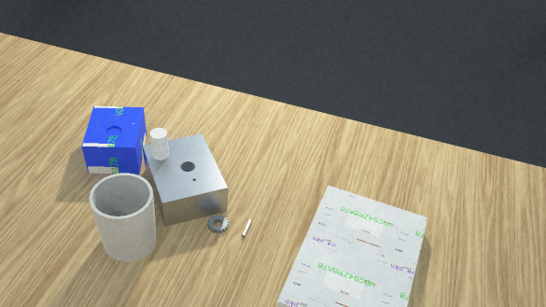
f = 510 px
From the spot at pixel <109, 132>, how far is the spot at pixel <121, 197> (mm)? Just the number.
146
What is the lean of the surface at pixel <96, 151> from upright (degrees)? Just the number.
1
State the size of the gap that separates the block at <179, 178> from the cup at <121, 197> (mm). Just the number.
15
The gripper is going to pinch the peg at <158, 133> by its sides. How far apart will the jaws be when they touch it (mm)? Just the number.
26
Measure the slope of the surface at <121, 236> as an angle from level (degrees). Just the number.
88
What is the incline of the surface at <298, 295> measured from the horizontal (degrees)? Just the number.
0
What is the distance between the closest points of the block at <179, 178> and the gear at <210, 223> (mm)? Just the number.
7
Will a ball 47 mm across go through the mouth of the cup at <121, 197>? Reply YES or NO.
YES
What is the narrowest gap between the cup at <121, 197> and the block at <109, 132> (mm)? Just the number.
98
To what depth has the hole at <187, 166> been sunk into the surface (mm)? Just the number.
17
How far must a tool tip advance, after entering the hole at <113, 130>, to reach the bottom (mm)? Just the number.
3
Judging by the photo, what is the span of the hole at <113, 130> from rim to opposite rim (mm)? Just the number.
24
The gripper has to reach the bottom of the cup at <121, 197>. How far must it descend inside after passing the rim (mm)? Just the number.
91
